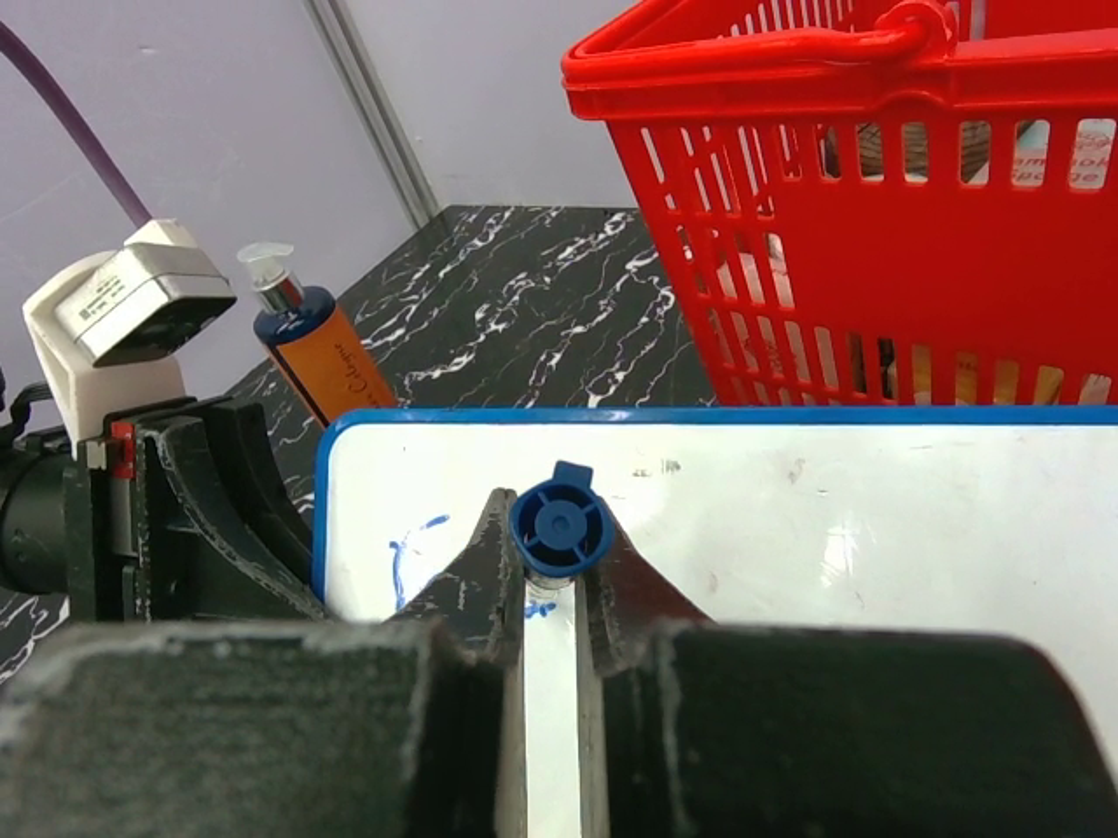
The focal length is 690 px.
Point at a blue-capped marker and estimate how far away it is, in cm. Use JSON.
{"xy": [561, 522], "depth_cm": 9.3}
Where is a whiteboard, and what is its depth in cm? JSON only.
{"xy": [940, 519], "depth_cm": 20.3}
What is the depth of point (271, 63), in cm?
69.1
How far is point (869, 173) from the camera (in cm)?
25.9
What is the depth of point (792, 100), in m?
0.23
